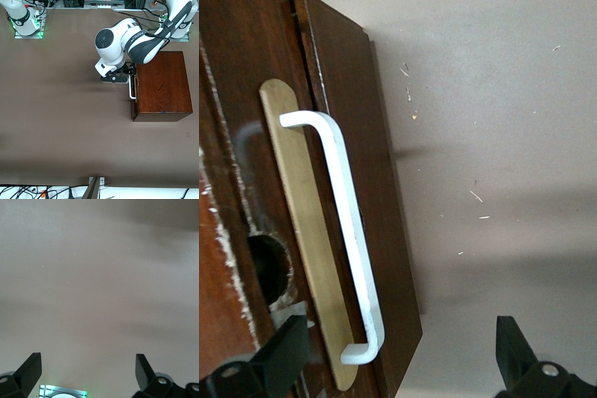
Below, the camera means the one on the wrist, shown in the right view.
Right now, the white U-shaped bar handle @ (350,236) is 60 mm from the gripper tips.
